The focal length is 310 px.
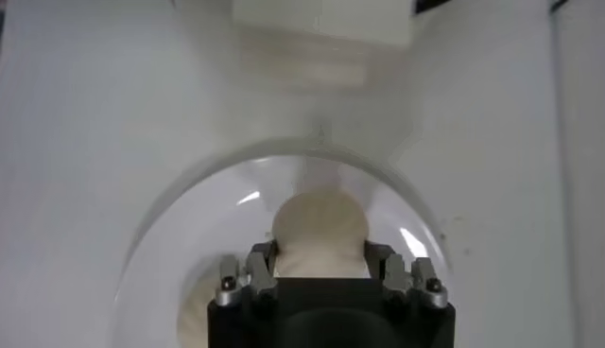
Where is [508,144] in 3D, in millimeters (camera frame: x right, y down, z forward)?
(225, -35, 341)

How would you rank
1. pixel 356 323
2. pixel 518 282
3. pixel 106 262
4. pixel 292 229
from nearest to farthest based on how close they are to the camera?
pixel 356 323 < pixel 292 229 < pixel 106 262 < pixel 518 282

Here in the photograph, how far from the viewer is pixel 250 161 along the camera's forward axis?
0.28 m

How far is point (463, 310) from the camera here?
31.8 centimetres

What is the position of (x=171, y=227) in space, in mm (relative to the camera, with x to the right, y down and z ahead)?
(-118, 46, 271)

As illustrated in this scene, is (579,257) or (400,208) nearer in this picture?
(400,208)

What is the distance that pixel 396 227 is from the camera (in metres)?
0.30

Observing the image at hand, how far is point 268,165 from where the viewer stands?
0.28 m

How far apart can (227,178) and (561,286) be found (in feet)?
1.22

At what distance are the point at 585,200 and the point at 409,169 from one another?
197mm

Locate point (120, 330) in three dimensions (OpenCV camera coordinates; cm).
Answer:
(-15.8, 13.2, 26.1)

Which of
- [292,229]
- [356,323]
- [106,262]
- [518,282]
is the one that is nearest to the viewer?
[356,323]

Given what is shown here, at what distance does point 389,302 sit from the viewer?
0.478 ft

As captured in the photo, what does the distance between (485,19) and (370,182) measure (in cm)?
24.5

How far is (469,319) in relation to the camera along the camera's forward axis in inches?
12.51

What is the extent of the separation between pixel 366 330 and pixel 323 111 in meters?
0.24

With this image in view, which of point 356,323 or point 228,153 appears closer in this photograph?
point 356,323

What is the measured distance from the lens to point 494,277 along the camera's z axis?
32.5cm

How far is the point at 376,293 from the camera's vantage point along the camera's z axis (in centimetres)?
15.2

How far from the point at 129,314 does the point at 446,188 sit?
1.070ft

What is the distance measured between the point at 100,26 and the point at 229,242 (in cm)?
25.0

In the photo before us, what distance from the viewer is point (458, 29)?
348 mm

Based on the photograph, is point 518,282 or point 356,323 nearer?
point 356,323
